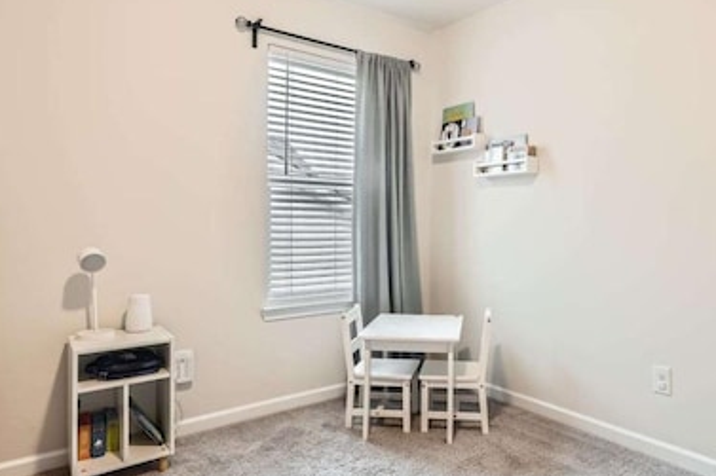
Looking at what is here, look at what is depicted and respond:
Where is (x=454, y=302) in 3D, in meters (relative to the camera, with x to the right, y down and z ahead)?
(0.67, 0.43, 3.35)

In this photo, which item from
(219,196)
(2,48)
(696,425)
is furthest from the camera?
(219,196)

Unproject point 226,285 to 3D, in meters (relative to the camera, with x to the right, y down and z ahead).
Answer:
(-0.67, 0.25, 2.90)

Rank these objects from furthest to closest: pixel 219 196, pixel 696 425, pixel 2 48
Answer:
pixel 219 196
pixel 2 48
pixel 696 425

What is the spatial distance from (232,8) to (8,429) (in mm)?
2219

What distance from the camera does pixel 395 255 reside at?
3234 millimetres

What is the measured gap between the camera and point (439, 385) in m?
2.59

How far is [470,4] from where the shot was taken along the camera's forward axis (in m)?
3.06

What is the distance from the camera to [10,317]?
2432mm

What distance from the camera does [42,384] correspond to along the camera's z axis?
2.50m

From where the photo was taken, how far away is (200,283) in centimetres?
283

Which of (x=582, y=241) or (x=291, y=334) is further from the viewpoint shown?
(x=291, y=334)

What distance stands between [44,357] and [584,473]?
2401mm

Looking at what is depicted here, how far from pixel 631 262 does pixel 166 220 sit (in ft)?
7.56

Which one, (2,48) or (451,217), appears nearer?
(2,48)

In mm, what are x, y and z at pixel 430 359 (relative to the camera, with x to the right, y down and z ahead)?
(442, 707, 2952)

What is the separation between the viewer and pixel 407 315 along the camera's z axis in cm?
306

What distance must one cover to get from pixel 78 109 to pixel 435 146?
1.96 meters

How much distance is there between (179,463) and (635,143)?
2578mm

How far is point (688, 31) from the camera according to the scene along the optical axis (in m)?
2.01

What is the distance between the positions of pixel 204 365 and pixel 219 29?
1.77 metres

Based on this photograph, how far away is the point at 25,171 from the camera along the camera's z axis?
2.45 meters

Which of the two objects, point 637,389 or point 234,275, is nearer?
point 637,389
